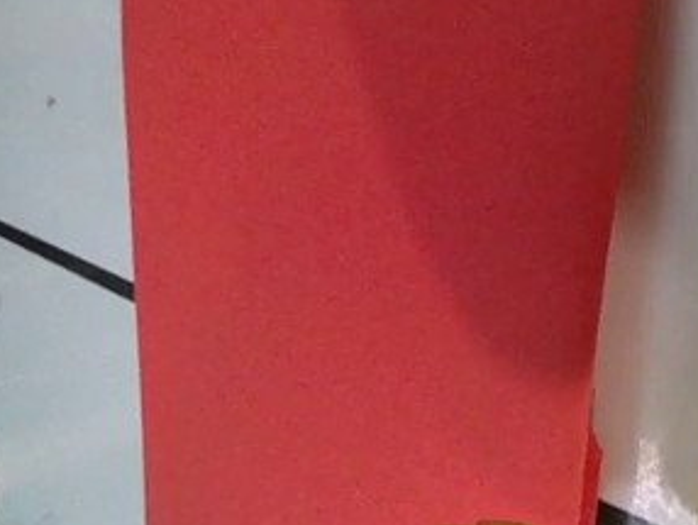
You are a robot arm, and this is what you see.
Say whether pixel (679, 140) sits closer to the lens than pixel (154, 103) does. Answer in JSON.
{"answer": true}

Does the gap between the lens and pixel (235, 74) exceed 4 inches? Answer in JSON.
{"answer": true}

Is pixel (135, 318) less than 10 inches from the camera? Answer in JSON.
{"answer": true}

How far away does pixel (477, 177) sit from the point where this was shot in inches? Answer in JSON.
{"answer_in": 4.1}

Find the distance between pixel (67, 274) and the camera. I need it in inches. Answer in JSON.
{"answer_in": 7.8}

Say the depth of pixel (445, 406). I need it in inches. Answer in JSON.
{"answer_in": 4.5}

How far is pixel (135, 318) from pixel (67, 274) in inches? Answer in JSON.
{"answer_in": 1.3}

Measure pixel (154, 103) to pixel (445, 406), straight line. I need it in inches. Answer in JSON.
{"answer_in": 2.7}

